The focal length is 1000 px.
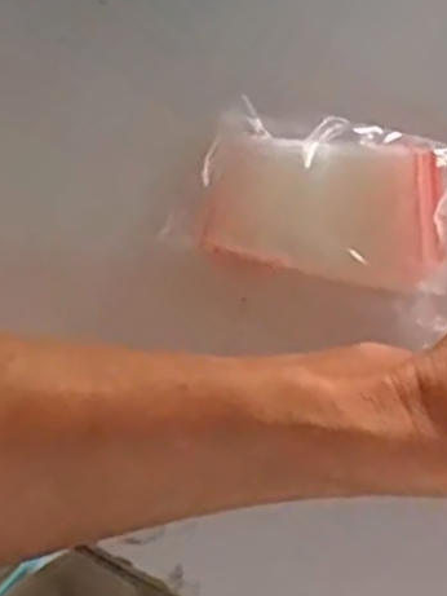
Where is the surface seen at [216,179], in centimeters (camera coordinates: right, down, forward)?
(-0.2, -4.2, 35.4)

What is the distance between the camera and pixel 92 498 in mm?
302

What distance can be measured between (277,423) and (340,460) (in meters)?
0.021

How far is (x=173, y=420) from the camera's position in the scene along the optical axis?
288 millimetres

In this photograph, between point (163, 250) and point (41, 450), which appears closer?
point (41, 450)

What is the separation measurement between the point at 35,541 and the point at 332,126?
0.540ft

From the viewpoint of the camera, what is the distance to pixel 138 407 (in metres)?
0.291

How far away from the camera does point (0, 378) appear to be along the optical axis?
0.299m

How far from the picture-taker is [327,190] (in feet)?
1.127

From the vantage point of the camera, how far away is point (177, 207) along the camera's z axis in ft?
1.167

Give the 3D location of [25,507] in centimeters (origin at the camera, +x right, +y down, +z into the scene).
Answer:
(-5.5, 5.9, 29.9)

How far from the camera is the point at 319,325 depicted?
0.351 m

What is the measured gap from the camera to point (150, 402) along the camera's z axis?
0.956 ft

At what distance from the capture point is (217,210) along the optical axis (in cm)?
35.2

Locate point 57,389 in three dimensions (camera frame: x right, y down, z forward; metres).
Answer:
(-0.047, 0.026, 0.297)

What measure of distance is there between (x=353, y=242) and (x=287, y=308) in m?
0.033

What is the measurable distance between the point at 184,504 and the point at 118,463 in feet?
0.090

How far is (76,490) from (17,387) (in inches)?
1.34
